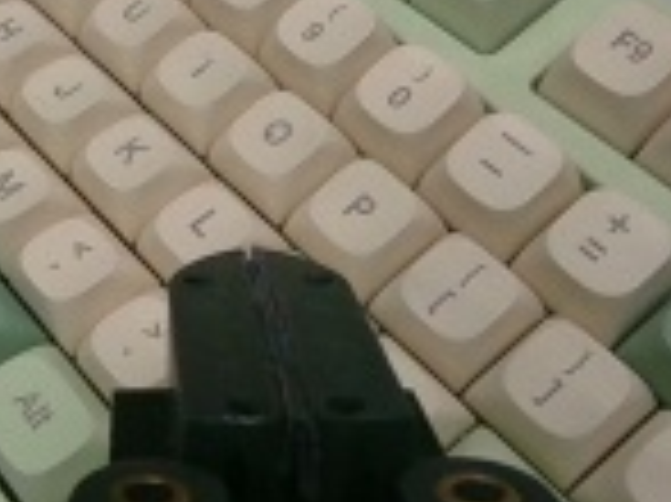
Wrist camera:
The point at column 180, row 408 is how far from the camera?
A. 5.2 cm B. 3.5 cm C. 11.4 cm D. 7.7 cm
D
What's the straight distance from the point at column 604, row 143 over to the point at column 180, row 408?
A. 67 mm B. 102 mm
B
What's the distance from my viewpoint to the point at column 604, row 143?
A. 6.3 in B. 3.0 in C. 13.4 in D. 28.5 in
A
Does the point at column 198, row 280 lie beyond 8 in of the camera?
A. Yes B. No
B
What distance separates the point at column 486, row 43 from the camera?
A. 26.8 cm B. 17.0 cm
B
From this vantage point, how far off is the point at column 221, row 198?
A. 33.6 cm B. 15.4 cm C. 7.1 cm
B
